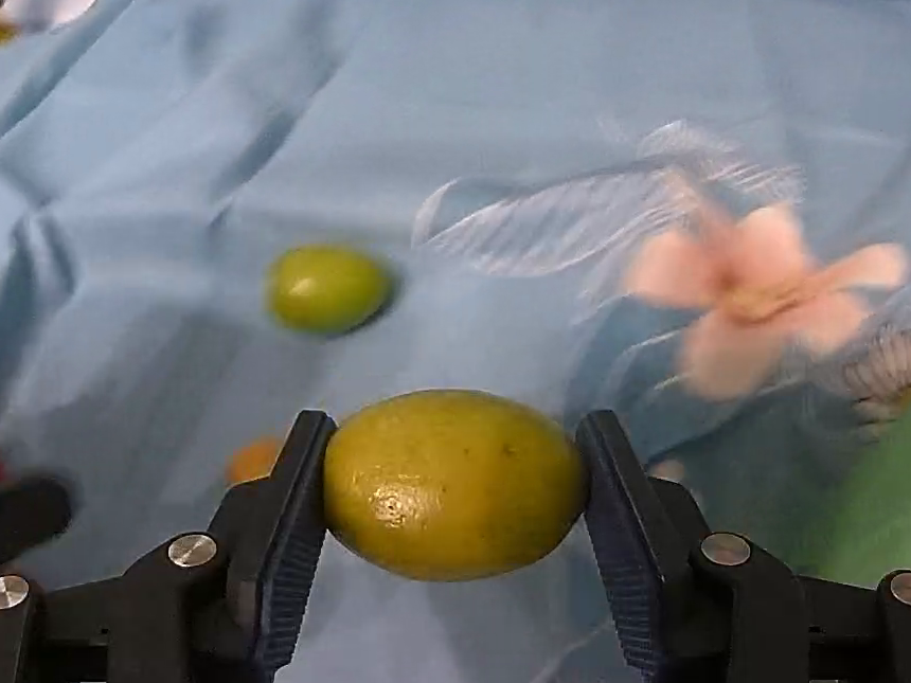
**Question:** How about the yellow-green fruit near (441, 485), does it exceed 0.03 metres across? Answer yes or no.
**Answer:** Yes

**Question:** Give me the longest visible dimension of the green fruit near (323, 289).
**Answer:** Roughly 0.045 metres at its longest.

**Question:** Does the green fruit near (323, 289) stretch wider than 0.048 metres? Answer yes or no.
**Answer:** No

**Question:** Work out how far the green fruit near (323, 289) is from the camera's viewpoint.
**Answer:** Somewhere near 0.226 metres.

